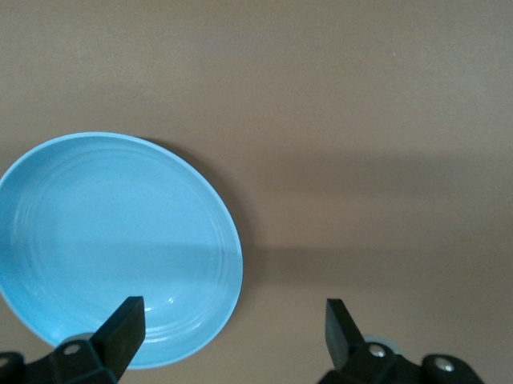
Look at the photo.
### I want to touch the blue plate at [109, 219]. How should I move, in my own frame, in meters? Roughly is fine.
left by 0.11 m / up by 0.03 m / forward by 0.09 m

